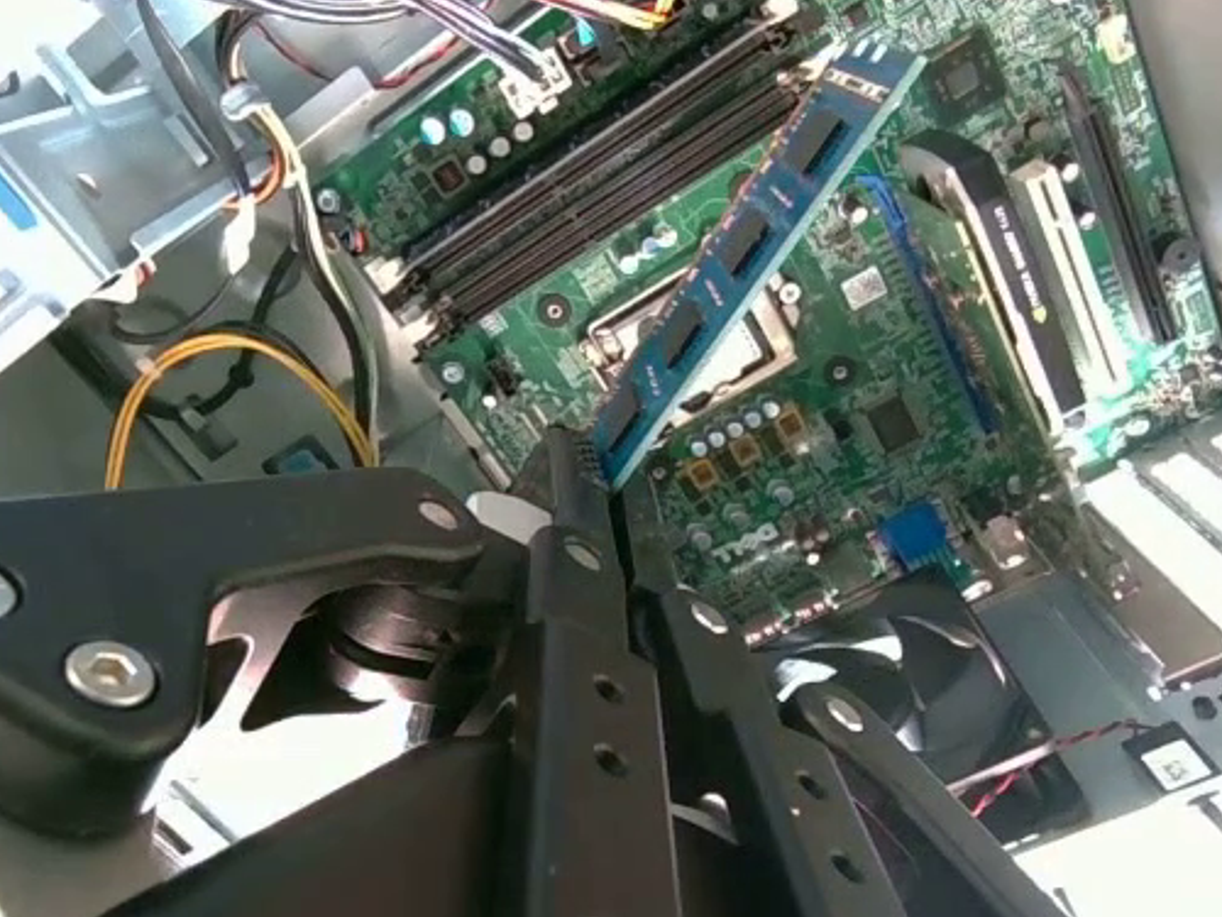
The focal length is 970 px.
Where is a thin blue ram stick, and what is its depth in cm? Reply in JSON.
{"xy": [866, 81], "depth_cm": 14.1}
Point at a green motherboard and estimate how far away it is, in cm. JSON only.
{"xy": [871, 441], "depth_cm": 36.4}
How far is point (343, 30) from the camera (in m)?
0.31
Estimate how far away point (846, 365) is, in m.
0.35
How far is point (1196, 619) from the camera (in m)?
0.29
